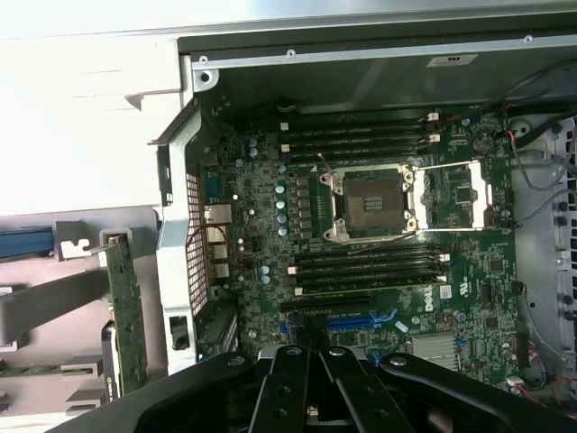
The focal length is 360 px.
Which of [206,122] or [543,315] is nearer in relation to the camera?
[206,122]

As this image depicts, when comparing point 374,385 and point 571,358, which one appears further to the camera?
point 571,358

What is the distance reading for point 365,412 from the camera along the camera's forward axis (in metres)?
0.076

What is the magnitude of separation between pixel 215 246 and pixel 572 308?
0.370m

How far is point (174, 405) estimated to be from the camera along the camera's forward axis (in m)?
0.084

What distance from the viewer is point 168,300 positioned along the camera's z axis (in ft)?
0.662

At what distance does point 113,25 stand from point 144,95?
0.227m

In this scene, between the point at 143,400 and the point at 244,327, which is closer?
the point at 143,400

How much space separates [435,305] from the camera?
0.355 metres

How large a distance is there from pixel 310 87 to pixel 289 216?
12.8 cm

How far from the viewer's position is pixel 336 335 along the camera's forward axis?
1.160 feet

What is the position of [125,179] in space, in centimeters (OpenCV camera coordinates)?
(-16.8, -4.4, 36.7)

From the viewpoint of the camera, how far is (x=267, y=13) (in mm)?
359

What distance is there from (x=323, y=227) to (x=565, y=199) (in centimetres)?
25.5

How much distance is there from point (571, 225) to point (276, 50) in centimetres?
35.4

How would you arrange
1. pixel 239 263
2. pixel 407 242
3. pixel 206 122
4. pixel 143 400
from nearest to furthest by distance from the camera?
pixel 143 400, pixel 206 122, pixel 239 263, pixel 407 242

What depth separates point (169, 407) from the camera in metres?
0.083

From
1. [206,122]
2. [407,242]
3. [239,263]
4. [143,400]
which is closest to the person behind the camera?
[143,400]

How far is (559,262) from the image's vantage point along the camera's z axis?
1.213 feet

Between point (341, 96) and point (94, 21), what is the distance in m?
0.271

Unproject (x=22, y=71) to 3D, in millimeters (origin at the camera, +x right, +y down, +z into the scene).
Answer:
(-274, -154, 362)

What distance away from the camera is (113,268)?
292 mm

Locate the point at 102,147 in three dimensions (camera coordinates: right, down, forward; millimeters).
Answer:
(-192, -76, 366)
